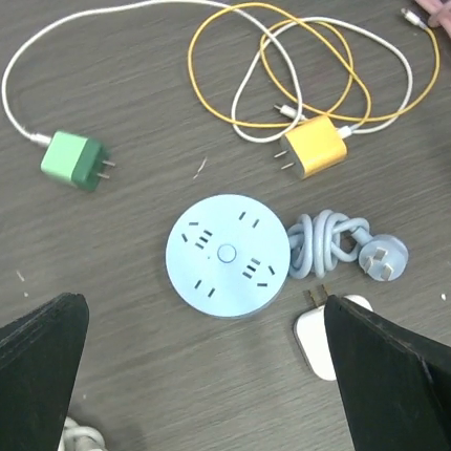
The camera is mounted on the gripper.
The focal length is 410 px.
Q1. Relative to the yellow plug, is steering to the right a move away from or toward it?
1: away from
2: toward
A1. 2

Q2. Suppose you stand behind the camera facing the same way. Which shoulder, right or left, is the yellow plug farther from?
1: left
2: right
A2. 1

